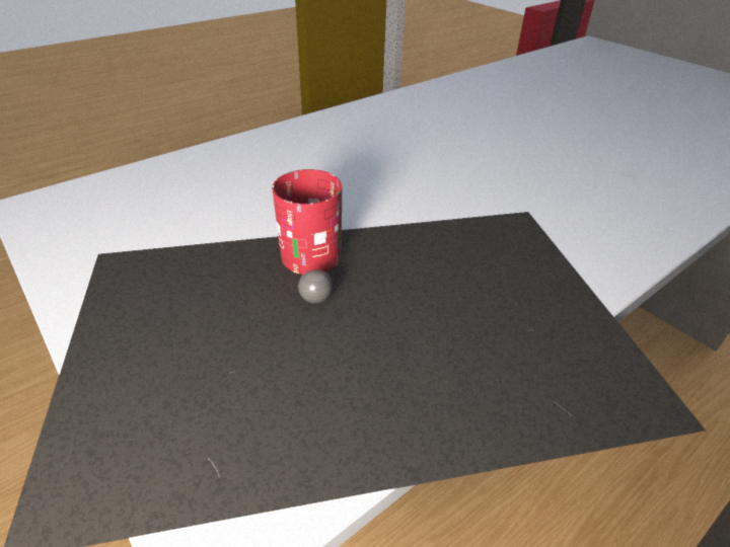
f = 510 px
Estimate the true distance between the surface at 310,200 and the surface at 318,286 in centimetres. About 15 centimetres.
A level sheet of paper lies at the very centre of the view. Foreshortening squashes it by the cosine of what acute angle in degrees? About 50°.
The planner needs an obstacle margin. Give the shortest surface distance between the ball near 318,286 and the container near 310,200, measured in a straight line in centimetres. About 3 centimetres.
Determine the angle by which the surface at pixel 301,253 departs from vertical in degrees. About 2°.
